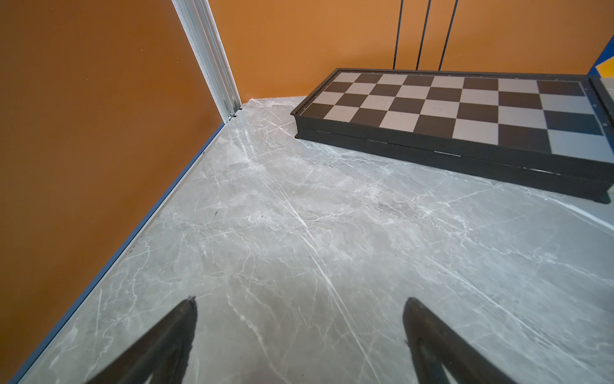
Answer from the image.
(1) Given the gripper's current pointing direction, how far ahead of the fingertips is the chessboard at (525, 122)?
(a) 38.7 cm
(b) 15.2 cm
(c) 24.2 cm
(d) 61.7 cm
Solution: (b)
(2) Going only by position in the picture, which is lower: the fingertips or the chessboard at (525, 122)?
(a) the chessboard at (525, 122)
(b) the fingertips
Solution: (b)
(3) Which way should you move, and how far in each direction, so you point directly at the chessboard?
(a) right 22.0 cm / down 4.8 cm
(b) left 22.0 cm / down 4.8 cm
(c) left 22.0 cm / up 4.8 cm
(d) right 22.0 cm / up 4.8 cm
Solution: (d)
